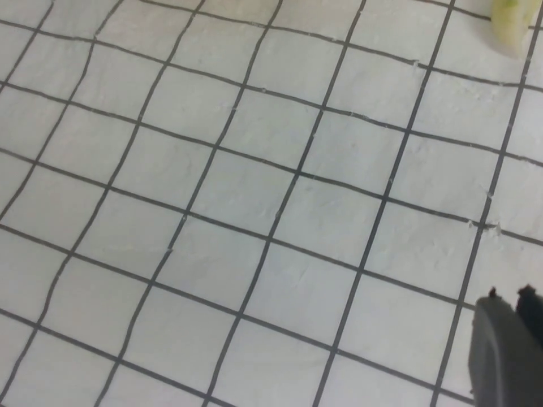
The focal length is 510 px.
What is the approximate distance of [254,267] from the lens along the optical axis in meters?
0.265

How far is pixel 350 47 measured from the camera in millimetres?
301

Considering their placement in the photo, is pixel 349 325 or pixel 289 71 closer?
pixel 349 325

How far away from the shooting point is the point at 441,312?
0.238 metres

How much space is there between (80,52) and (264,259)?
0.593 ft

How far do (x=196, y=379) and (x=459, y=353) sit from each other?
12.6 centimetres

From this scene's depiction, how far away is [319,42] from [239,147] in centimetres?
8.1

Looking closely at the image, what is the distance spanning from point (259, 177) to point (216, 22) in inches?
4.28

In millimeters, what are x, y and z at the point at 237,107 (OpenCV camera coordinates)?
(-19, -56, 301)

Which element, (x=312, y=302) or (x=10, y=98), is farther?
(x=10, y=98)

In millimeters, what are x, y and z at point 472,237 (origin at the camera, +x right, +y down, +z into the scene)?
(99, 17, 248)

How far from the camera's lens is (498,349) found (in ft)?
0.283

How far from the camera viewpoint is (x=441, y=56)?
288mm

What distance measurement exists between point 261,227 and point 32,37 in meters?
0.200

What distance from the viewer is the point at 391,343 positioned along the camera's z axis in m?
0.238

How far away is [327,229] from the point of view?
26.4cm

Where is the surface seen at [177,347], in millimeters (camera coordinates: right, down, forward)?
(-47, 72, 259)

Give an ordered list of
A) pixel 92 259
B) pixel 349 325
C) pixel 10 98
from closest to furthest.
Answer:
1. pixel 349 325
2. pixel 92 259
3. pixel 10 98

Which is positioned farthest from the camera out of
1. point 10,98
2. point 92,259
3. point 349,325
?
point 10,98

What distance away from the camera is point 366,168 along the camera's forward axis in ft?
0.895

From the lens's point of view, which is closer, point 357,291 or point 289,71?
point 357,291

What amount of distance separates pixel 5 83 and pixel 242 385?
23.7 cm

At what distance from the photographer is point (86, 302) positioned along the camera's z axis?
27.6 cm
